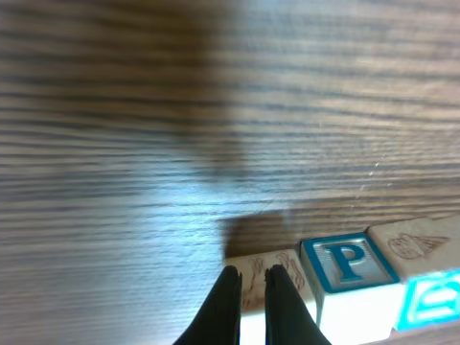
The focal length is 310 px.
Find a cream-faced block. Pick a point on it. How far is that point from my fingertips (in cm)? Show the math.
Where the fingertips would meet: pixel (246, 283), depth ≈ 9.5 cm
Cream-faced block: pixel (357, 287), depth ≈ 11.1 cm
Ahead = object depth - fingertip depth = 11.1 - 9.5 = 1.6 cm
Right of the fingertips ≈ 4.0 cm
Down from the fingertips ≈ 0.7 cm
Straight-line distance = √(ahead² + right² + down²) = √(1.6² + 4.0² + 0.7²) = 4.4 cm
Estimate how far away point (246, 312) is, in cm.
10.7
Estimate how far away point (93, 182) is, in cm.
10.6
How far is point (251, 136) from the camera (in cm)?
10.7
